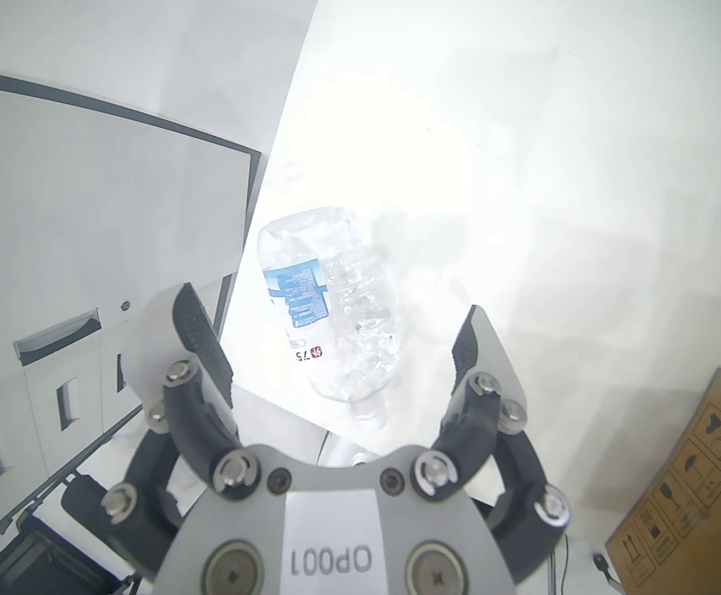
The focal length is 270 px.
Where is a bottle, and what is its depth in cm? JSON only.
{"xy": [329, 288], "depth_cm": 18.6}
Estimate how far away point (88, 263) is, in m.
0.406
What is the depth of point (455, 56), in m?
0.168
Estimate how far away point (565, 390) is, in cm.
22.2
